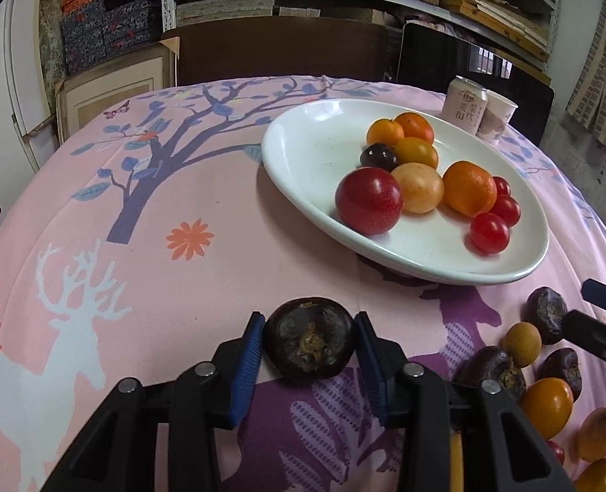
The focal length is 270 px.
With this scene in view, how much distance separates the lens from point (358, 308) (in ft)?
0.45

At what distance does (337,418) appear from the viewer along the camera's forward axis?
0.10 meters

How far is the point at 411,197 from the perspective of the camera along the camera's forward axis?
168mm

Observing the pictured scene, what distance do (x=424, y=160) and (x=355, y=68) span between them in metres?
0.94

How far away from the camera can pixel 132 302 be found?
129 mm

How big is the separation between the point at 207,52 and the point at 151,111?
70.7 centimetres

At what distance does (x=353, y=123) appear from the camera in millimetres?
264

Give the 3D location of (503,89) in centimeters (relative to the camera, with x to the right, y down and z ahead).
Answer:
(138.3, -110.9, 120.7)

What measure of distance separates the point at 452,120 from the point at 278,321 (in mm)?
386

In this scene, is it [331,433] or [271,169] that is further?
[271,169]

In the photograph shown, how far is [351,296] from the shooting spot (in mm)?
143

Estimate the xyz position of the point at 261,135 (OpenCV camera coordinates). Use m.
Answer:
(-0.043, -0.115, 0.259)

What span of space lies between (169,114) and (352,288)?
33.9 cm

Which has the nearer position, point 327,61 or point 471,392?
point 471,392

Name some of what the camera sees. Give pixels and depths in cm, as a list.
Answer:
- pink patterned table [96, 237]: 15.9 cm
- paper cup [496, 116]: 30.0 cm
- large red fruit [367, 200]: 14.0 cm
- drink can [464, 104]: 29.3 cm
- white plate [312, 151]: 22.2 cm

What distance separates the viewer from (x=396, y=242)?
162 mm

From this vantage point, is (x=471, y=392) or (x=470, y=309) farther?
(x=470, y=309)

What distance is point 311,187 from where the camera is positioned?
19.0cm
